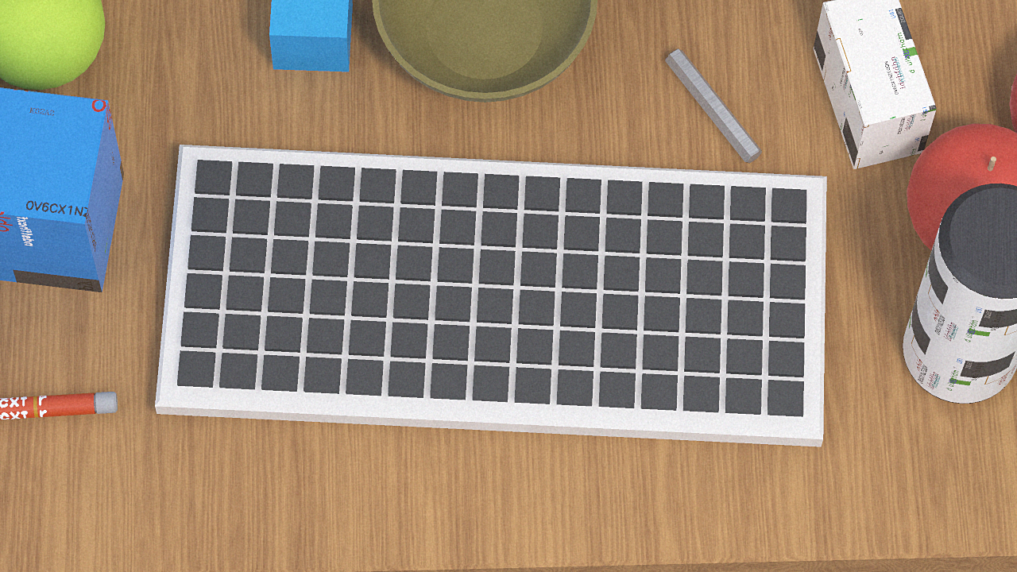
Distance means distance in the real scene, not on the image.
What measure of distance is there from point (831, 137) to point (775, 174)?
0.040 m

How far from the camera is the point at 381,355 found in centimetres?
153.8

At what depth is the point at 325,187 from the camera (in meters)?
1.568

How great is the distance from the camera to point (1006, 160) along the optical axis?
5.018 ft

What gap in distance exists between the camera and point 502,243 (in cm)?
155.8

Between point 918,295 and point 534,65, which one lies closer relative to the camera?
point 918,295

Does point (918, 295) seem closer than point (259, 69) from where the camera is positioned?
Yes

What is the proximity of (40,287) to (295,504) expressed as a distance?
159 millimetres

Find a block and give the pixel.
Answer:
[311,34]

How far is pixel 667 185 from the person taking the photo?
5.154ft

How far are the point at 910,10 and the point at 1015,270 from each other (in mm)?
234

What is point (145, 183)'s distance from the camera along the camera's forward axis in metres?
1.586

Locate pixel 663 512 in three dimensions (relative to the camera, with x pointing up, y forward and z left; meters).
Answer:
(-0.102, 1.527, -0.070)

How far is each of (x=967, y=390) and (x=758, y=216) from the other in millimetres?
126

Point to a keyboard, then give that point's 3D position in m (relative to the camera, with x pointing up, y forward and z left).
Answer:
(496,295), at (-0.005, 1.548, 0.006)

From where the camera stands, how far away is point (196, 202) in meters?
1.564

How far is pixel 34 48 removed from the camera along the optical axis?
1.558 meters

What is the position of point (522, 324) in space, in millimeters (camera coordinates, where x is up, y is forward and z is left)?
(-18, 1546, -6)
